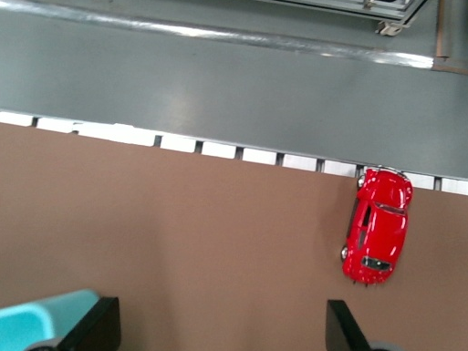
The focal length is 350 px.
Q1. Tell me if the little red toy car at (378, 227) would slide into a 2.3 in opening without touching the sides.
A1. yes

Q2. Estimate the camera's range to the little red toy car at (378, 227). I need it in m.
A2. 0.30

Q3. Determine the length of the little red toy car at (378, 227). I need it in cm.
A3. 11

